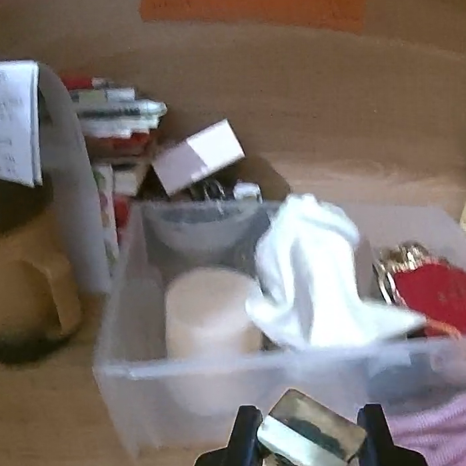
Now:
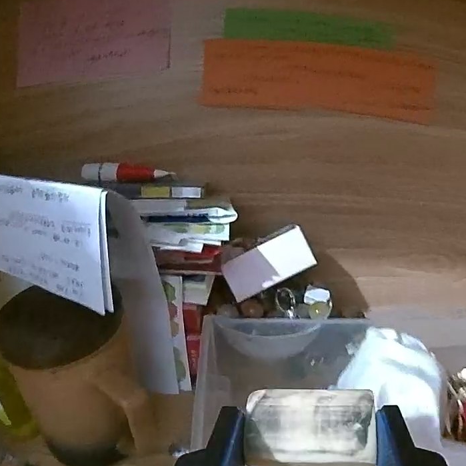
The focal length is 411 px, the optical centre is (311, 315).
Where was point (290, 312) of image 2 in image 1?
[218, 202]
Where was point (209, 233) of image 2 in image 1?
[138, 120]
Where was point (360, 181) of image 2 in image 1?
[292, 85]
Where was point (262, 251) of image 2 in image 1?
[192, 145]
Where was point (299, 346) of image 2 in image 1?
[229, 238]
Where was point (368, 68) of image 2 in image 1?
out of view
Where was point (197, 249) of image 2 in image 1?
[125, 135]
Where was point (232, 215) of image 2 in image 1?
[162, 109]
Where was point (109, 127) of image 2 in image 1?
[53, 43]
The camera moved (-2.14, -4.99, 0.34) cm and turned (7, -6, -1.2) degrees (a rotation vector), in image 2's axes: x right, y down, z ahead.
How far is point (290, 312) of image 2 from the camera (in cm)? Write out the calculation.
Match in image 1: (218, 202)
Lens distortion: too large to triangulate
Depth by eye ≈ 33.2 cm
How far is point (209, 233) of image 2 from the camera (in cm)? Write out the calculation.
Match in image 1: (138, 120)
Lens distortion: too large to triangulate
Depth by eye ≈ 26.8 cm
